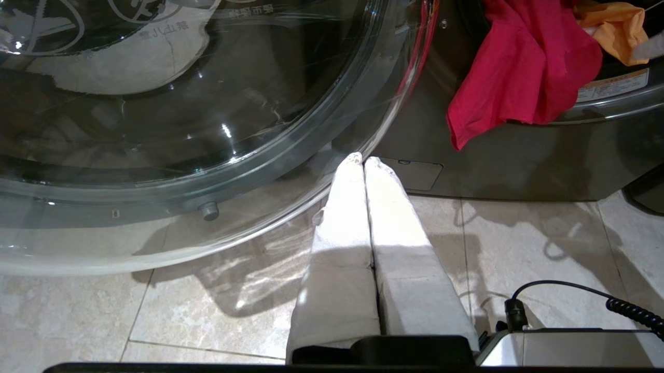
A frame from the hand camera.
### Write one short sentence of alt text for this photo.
A robot gripper points toward a front-loading machine with its round door open and clothes hanging out.

### Compute the norm of the vector from the orange garment at column 612, row 28 to the surface at column 526, row 38.
About 0.169 m, straight-line.

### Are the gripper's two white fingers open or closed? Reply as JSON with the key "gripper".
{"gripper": "closed"}

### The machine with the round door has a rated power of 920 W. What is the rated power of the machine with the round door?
920 W

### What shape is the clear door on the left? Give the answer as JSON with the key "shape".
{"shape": "round"}

